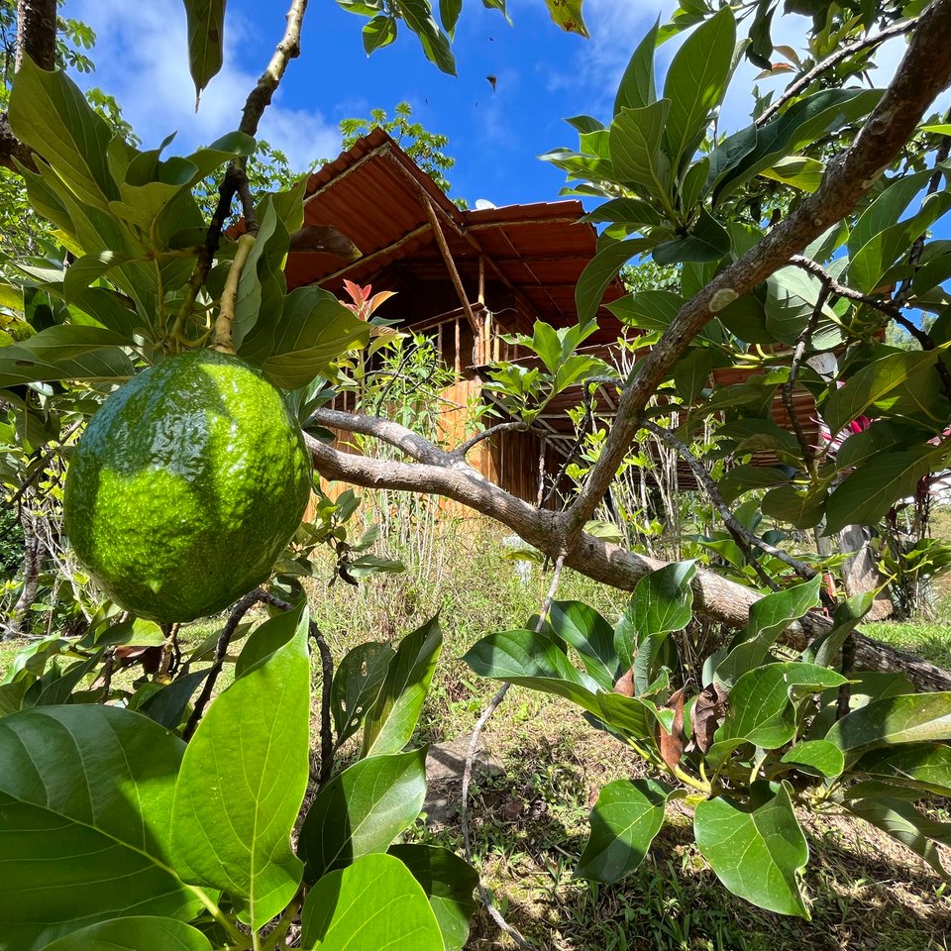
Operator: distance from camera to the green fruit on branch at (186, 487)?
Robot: 32.4cm.
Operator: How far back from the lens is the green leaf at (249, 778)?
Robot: 25.9cm.
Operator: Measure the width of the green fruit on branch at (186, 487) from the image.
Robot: 11.6cm.
